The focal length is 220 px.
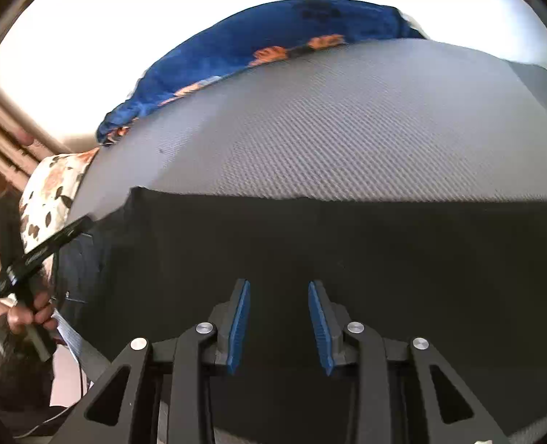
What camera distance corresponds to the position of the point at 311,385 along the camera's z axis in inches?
4.59

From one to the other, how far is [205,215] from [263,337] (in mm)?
123

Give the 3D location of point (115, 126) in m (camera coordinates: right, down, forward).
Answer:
(-0.453, -0.278, 0.479)

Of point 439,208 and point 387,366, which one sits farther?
point 439,208

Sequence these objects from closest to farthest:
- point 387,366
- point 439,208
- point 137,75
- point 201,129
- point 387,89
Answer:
1. point 387,366
2. point 439,208
3. point 387,89
4. point 201,129
5. point 137,75

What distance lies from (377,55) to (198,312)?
1.340ft

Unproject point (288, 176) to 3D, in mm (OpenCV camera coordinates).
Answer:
(14, -43, 205)

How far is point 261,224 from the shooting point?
18.2 centimetres

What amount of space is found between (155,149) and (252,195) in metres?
0.259

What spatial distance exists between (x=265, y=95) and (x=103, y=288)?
35.4 cm

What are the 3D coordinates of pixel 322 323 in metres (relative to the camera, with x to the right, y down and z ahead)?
(0.020, 0.040, 0.082)

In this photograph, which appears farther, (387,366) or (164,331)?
(164,331)

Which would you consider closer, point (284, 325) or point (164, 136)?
point (284, 325)

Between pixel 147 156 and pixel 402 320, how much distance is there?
43.4 centimetres

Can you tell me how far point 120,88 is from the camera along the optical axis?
45.7 centimetres

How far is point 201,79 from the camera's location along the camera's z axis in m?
0.361

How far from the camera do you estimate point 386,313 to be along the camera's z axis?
121 millimetres

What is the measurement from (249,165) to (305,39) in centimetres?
26.2

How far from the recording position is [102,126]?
0.483 m

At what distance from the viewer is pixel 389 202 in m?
0.156

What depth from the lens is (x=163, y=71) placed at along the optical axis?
34.5 cm

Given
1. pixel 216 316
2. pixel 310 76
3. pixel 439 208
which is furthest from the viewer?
pixel 310 76

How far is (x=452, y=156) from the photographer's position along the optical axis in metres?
0.149
